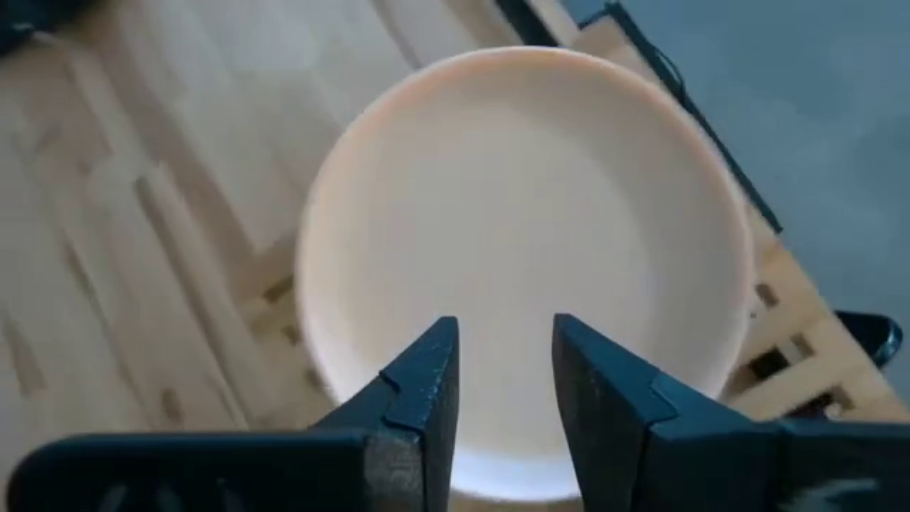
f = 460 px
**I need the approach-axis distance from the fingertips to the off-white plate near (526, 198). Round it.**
4 in.

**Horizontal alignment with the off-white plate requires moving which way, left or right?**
Right.

